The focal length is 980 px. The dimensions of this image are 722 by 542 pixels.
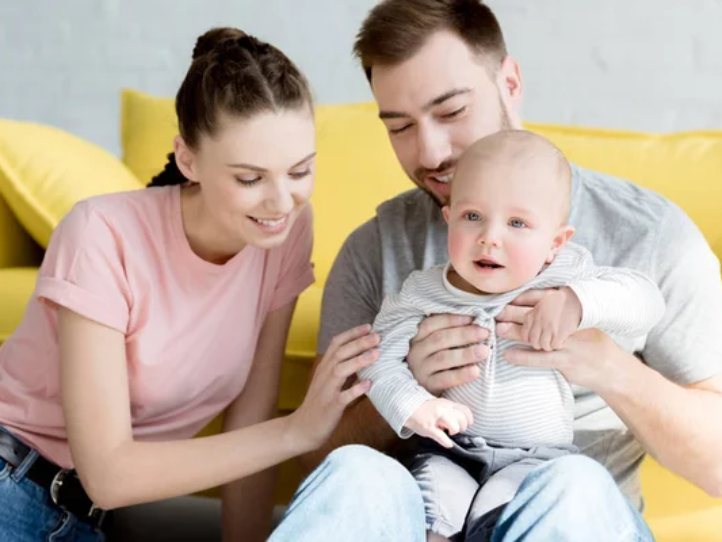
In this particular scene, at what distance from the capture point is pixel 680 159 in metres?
2.40

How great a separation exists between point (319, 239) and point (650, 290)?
4.13 ft

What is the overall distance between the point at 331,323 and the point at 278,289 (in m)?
0.12

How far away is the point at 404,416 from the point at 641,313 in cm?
36

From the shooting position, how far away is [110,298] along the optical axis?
1536mm

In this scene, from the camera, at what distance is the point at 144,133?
9.28 feet

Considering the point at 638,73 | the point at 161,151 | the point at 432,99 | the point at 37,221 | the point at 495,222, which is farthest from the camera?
the point at 638,73

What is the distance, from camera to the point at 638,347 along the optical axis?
5.11 feet

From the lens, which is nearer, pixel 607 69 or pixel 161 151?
pixel 161 151

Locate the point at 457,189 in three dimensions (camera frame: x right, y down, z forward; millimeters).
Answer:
(138, -117, 1408)

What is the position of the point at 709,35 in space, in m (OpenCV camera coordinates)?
(1.17, -0.79, 3.33)

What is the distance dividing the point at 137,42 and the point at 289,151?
245cm

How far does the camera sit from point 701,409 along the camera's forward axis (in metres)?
1.43

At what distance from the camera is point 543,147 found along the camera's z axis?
1.39 m

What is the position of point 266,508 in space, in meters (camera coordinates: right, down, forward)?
(-0.18, 0.46, 1.89)

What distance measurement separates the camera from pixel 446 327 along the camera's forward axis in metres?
1.42

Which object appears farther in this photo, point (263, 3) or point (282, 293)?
point (263, 3)

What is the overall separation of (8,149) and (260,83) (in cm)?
112

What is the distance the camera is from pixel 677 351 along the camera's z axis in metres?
1.51

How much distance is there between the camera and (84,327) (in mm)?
1513

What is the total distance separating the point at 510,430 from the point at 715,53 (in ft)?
7.83

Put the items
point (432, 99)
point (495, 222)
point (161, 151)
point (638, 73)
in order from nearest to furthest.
point (495, 222) < point (432, 99) < point (161, 151) < point (638, 73)

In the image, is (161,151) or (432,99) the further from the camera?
(161,151)
